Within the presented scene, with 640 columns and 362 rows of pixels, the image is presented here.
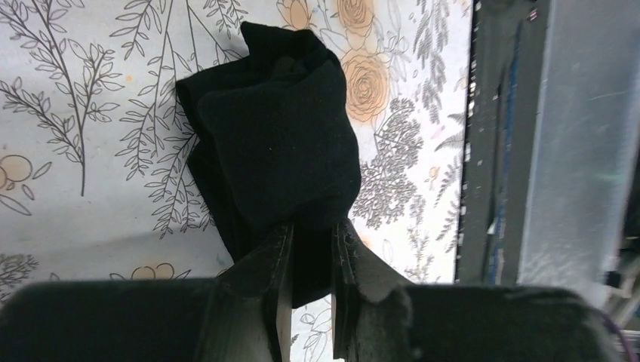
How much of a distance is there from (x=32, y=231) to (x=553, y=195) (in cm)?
46.1

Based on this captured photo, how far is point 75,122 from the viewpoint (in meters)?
0.112

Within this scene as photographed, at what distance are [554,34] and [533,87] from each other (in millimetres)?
60

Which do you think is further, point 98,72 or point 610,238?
point 610,238

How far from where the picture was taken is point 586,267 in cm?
52.0

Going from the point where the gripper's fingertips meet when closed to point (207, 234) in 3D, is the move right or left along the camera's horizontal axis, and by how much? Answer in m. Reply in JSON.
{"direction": "left", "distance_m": 0.049}

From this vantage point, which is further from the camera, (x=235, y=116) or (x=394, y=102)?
(x=394, y=102)

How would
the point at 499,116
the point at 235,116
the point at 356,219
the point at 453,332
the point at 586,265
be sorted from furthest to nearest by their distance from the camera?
1. the point at 586,265
2. the point at 499,116
3. the point at 356,219
4. the point at 235,116
5. the point at 453,332

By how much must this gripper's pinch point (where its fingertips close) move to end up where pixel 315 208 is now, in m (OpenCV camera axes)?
(0.000, -0.010, -0.028)

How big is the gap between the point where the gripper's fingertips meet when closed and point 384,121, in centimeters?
8.8

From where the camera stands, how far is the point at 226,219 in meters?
0.138

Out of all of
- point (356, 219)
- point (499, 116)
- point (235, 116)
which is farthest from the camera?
point (499, 116)

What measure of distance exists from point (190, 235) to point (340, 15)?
5.25 inches

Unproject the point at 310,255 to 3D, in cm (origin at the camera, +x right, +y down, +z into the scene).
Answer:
(-0.4, 2.7, 12.5)

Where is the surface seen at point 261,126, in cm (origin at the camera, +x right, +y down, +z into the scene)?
(-1.9, -1.9, 10.5)

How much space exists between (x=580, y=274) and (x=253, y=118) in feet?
1.994

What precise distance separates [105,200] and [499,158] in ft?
0.975

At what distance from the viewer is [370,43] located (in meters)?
0.184

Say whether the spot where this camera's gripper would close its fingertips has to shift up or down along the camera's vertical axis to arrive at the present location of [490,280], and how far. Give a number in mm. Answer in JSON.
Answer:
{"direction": "down", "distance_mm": 77}

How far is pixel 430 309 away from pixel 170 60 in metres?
0.133

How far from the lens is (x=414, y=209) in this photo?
23.3 cm

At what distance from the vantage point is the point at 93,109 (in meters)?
0.115

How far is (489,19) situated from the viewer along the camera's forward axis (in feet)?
0.814

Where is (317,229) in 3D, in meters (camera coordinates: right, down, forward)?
(-0.002, 0.017, 0.123)

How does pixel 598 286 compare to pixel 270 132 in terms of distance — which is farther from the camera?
pixel 598 286

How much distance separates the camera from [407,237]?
0.233 m

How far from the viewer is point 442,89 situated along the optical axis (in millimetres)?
230
